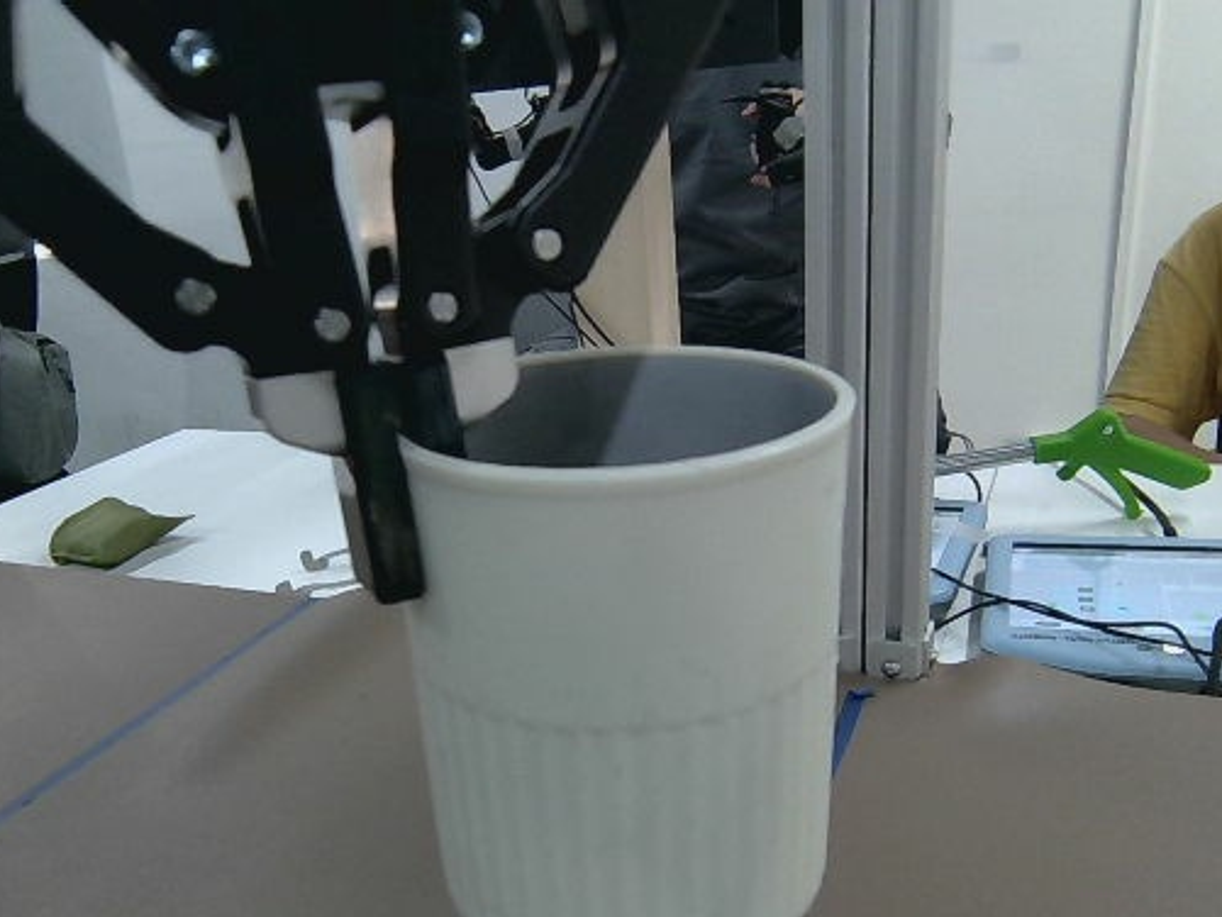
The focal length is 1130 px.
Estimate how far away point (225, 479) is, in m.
1.48
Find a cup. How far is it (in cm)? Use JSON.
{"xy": [625, 620], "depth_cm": 16.2}
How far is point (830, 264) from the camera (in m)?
0.55
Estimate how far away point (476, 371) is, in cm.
17.3
